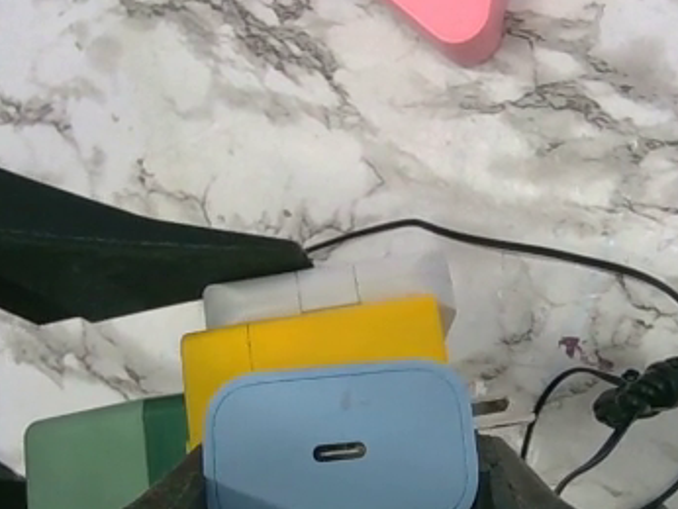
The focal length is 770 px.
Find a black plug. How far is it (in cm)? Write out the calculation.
Pixel: (649, 392)
Endpoints: (635, 373), (654, 416)
Apparent span = sqrt((654 - 635)^2 + (416 - 373)^2) = 47 px
Physical span ≈ 1.9 cm
Depth = focal length * physical span / apparent span = 770 * 1.9 / 47 = 31.1 cm
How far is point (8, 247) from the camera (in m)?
0.16
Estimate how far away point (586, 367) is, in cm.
32.7
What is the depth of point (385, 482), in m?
0.12
